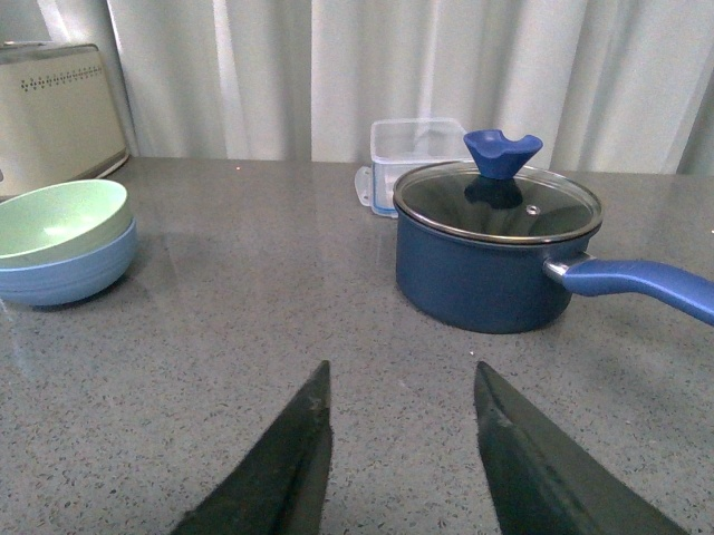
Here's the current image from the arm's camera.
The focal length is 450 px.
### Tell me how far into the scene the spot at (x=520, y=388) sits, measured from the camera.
299 mm

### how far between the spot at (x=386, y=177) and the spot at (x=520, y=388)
305 mm

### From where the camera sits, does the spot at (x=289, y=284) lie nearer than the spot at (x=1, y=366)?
no

